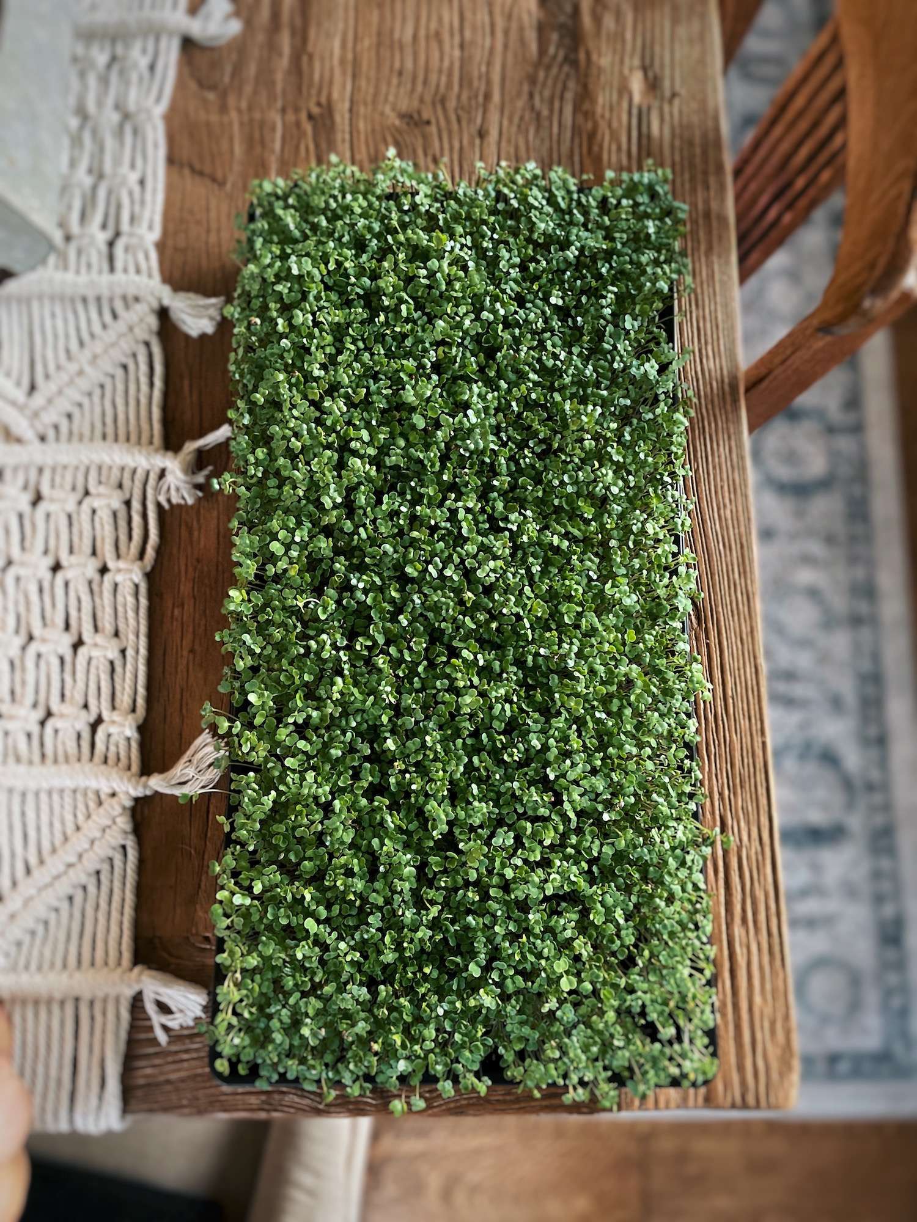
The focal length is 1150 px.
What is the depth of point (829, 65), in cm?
69.5
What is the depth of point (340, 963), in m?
0.59
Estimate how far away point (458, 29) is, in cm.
76.7
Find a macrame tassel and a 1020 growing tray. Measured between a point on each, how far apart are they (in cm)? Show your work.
Macrame tassel: pixel (191, 768), depth ~ 65.0 cm
1020 growing tray: pixel (462, 640), depth ~ 61.5 cm
Gap in the image plane ~ 17.1 cm
Depth gap = 65.0 - 61.5 = 3.5 cm
Distance = sqrt(gap in the image plane**2 + depth gap**2) = sqrt(17.1**2 + 3.5**2) = 17.5 cm
